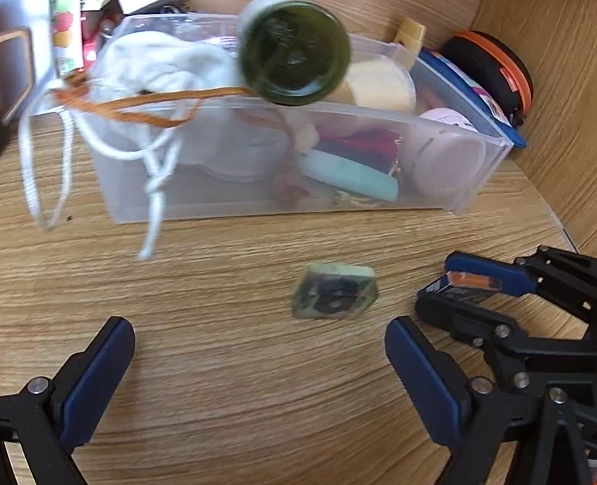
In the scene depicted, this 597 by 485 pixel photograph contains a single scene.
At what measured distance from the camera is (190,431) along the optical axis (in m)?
0.099

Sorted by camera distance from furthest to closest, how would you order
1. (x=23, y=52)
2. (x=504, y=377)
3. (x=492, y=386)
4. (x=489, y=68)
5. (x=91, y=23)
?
(x=489, y=68)
(x=91, y=23)
(x=23, y=52)
(x=504, y=377)
(x=492, y=386)

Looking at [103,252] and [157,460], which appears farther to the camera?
[103,252]

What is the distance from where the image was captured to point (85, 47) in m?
0.167

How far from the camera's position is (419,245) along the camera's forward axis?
0.198 metres

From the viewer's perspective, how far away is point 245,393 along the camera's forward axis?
116 mm

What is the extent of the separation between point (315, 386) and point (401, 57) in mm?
292

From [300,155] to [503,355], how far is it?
0.129m

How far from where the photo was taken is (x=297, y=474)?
9.9 centimetres

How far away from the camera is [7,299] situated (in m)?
0.099

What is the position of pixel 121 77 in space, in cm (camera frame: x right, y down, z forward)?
(-7.2, -6.9, 10.1)

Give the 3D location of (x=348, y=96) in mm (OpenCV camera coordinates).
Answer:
(37, -102, 202)

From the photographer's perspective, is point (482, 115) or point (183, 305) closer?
point (183, 305)

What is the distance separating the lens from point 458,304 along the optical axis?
13.3 centimetres

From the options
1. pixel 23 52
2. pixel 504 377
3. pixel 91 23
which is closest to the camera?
pixel 504 377

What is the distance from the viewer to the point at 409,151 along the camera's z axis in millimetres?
160

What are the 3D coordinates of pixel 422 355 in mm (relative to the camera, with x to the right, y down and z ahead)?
(39, 35, 88)

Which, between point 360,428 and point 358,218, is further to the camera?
point 358,218

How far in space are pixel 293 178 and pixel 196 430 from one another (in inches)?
4.91

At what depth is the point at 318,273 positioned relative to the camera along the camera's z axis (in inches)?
5.23

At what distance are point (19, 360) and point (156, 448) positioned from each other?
2.85 inches

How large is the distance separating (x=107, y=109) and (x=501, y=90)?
427 millimetres

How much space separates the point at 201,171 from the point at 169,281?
2.10 inches
